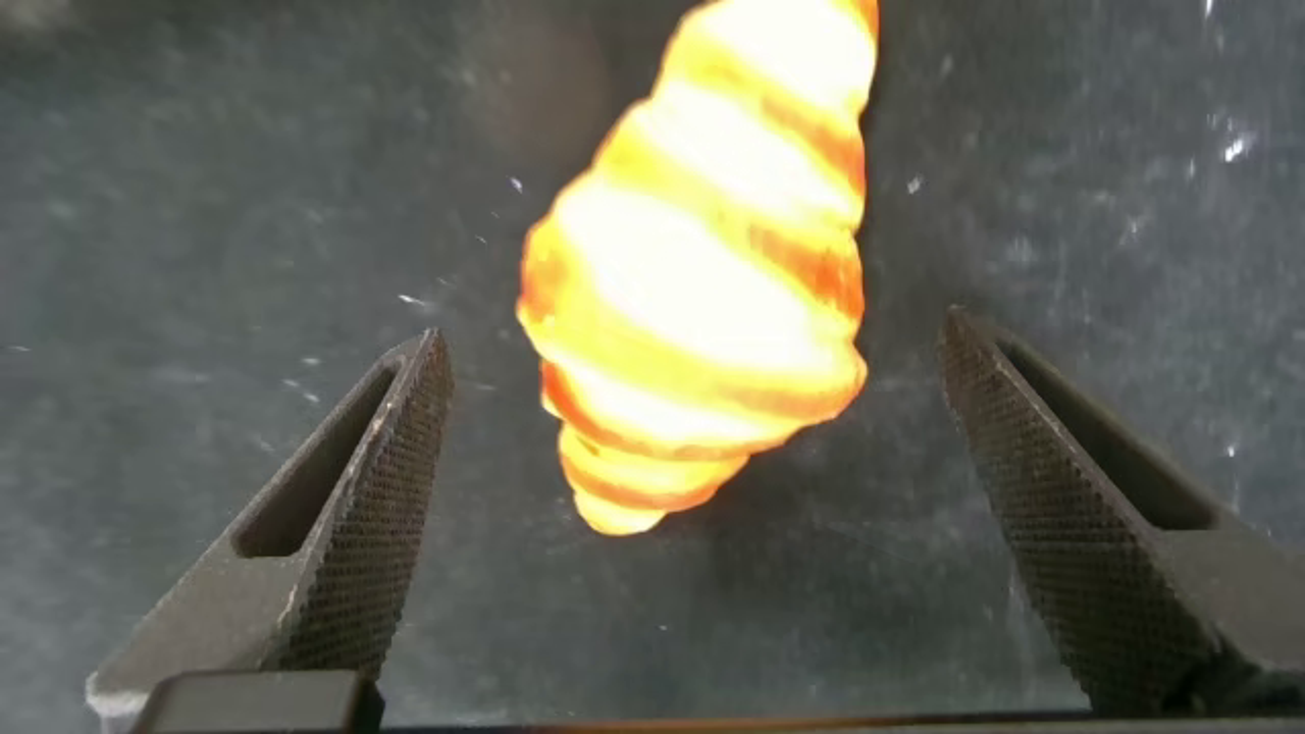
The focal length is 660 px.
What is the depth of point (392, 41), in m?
0.16
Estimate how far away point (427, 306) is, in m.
0.18
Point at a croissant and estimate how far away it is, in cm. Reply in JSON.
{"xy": [690, 306], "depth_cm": 11.7}
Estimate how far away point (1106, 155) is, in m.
0.17
